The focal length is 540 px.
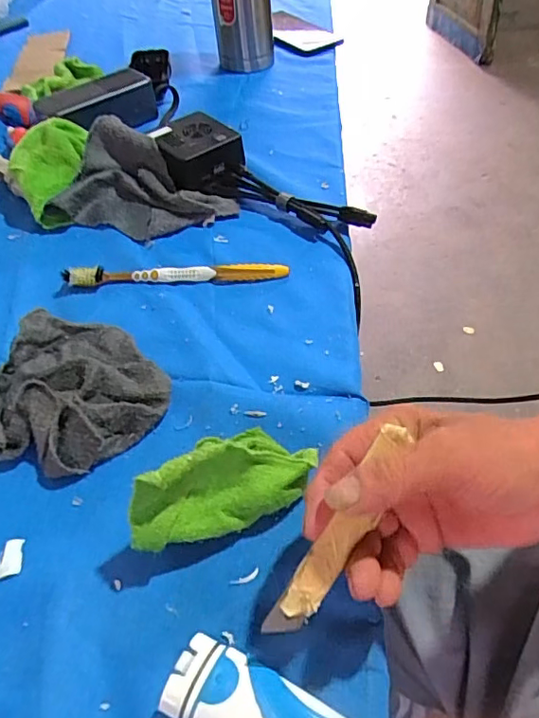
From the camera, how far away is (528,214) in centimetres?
141.9

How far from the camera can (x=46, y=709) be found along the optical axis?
0.909 feet

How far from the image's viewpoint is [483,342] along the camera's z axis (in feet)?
3.854

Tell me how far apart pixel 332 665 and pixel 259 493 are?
9.0 centimetres

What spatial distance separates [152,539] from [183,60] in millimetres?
708

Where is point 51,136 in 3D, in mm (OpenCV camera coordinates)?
(-211, -216, 518)

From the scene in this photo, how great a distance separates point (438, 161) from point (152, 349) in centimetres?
144.3

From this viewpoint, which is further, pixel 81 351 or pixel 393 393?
pixel 393 393

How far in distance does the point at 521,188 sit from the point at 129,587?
1.549m

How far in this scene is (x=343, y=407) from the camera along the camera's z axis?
0.370m

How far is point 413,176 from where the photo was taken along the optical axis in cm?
155.4

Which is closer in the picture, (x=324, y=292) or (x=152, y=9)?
(x=324, y=292)

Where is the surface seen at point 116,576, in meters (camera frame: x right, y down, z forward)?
(-0.084, 0.119, 0.316)

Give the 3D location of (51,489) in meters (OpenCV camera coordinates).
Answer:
(-0.134, 0.079, 0.351)

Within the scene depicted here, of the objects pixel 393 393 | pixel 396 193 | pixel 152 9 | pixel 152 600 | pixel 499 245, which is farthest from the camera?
pixel 396 193

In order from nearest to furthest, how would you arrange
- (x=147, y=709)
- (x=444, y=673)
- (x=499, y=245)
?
(x=147, y=709) < (x=444, y=673) < (x=499, y=245)

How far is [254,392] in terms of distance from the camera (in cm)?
38.1

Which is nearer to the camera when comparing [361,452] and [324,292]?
[361,452]

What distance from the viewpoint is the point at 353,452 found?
0.276 m

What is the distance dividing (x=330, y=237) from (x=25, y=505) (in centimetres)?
31.4

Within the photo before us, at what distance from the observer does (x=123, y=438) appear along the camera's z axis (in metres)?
0.364

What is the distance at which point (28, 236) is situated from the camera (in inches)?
20.03

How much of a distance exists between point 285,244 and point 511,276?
99.8 cm
